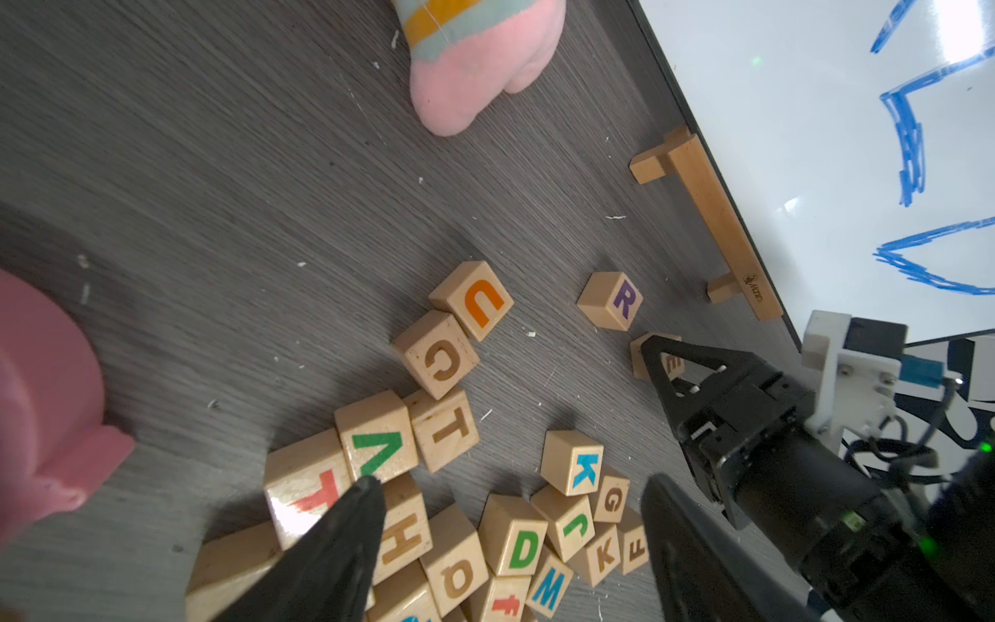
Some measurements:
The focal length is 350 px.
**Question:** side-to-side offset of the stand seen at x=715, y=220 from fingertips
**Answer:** right 16 centimetres

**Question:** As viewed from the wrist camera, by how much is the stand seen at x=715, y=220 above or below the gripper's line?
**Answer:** up 2 centimetres

